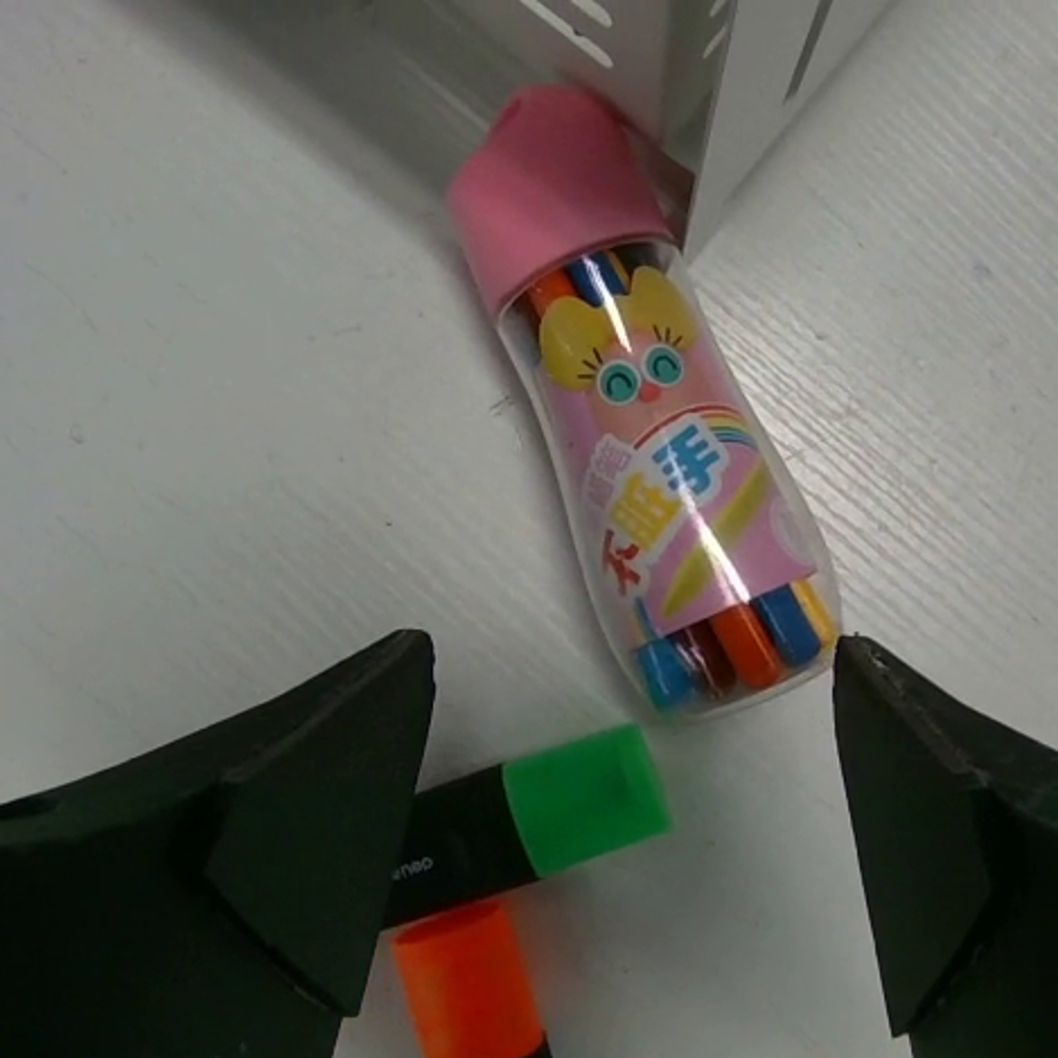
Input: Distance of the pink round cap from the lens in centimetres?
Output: Roughly 17.3 cm.
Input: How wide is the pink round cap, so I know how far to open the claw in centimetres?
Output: Roughly 3.9 cm.
